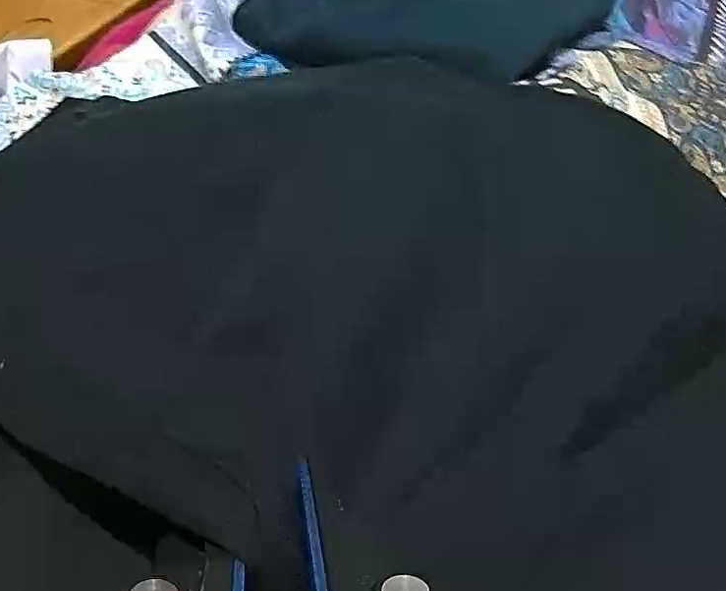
camera-to-surface at column 593, row 7 distance:
17.6 inches
measured distance the surface at column 200, row 588 to the surface at column 593, row 7:
20.4 inches
camera depth of the surface at column 200, row 588:
3.0 inches
dist the surface at column 217, row 378 to the surface at column 716, row 320:
6.6 inches
